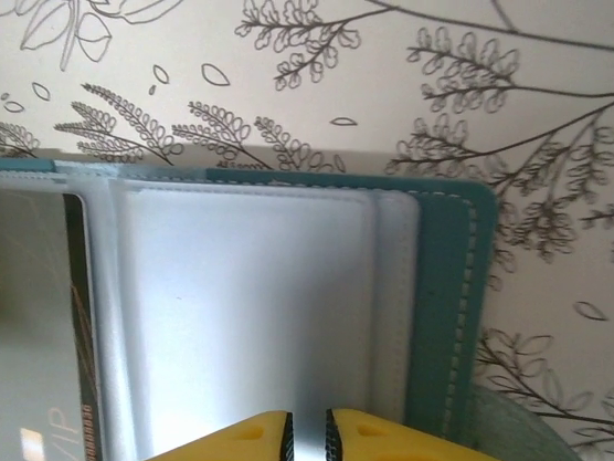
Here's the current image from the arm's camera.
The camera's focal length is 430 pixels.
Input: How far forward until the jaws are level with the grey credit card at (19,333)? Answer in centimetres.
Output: Roughly 3.0 centimetres.
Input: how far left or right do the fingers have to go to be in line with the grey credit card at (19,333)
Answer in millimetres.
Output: Roughly 80 millimetres to the left.
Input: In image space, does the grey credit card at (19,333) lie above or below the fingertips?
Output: In the shot, the grey credit card at (19,333) is above the fingertips.
